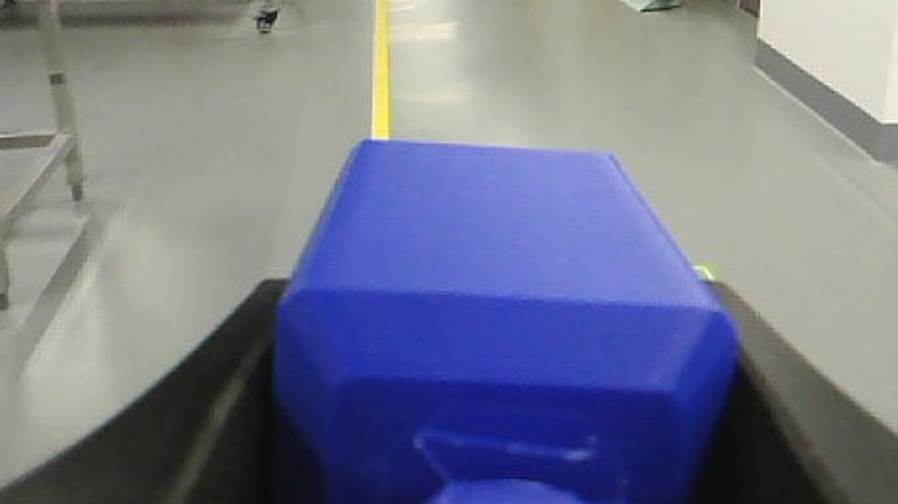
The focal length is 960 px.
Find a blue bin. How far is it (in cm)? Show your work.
Location: (495, 316)
Opposite edges: (274, 373), (730, 378)
Span in the image = √((730 − 274)² + (378 − 373)²) = 456 px
Physical span ≈ 4.4 cm
Distance = focal length × physical span / span in the image = 960 × 4.4 / 456 = 9.3 cm
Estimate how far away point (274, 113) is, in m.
3.195
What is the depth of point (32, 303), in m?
2.078
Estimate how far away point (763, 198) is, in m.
2.545
